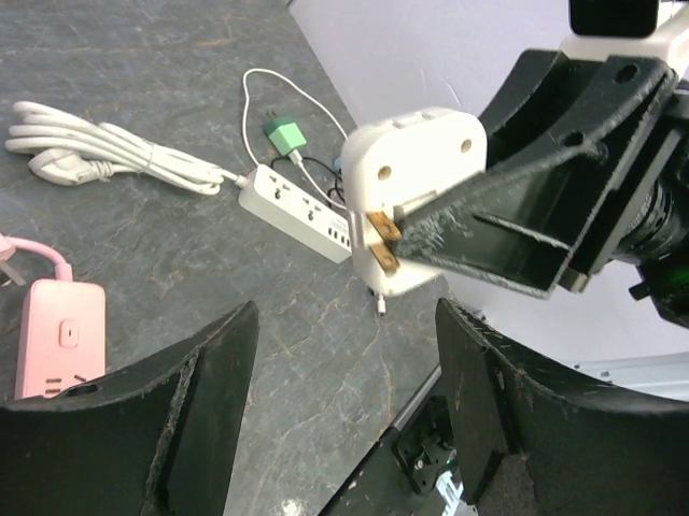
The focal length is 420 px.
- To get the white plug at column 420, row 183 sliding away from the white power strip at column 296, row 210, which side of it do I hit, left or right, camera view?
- left
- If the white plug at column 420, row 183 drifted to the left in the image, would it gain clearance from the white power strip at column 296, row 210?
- no
